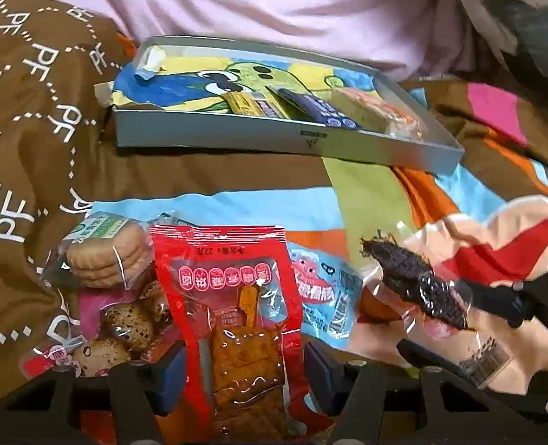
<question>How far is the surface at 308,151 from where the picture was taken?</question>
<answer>0.31 m</answer>
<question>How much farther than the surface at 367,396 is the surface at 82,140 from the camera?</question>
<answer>0.16 m</answer>
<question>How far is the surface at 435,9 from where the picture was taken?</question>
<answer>0.54 m</answer>
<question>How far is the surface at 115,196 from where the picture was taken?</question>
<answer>0.26 m</answer>
